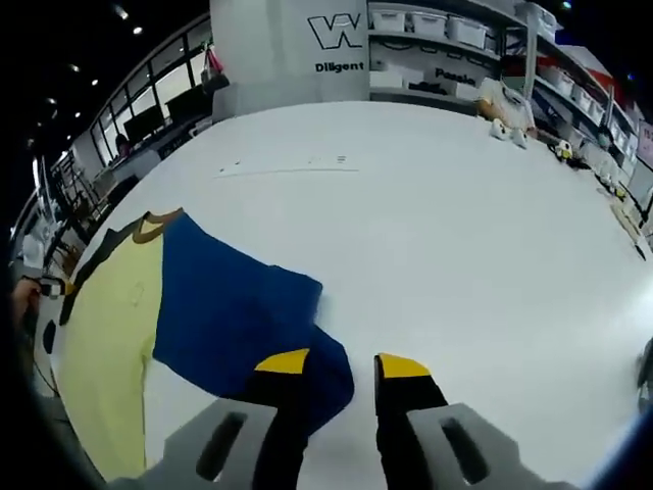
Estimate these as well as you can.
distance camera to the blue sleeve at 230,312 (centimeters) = 15.7
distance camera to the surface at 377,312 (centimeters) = 15.6
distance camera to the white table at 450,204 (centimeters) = 23.1
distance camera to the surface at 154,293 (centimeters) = 17.1
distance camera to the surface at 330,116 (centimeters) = 52.3
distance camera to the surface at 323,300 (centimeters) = 16.6
